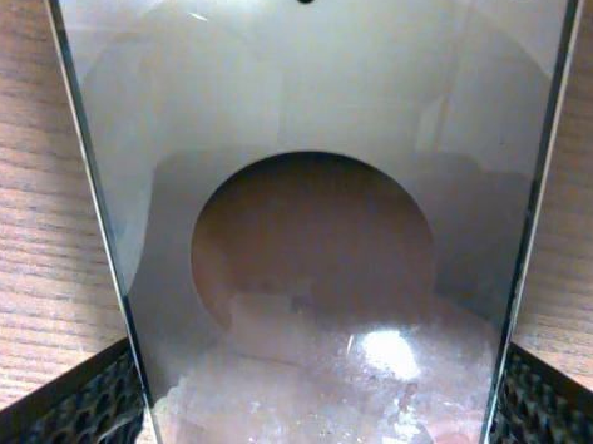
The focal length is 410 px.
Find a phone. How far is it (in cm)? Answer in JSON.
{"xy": [317, 142], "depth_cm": 6.9}
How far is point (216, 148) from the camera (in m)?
0.070
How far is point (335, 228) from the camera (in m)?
0.076
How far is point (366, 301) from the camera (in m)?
0.082
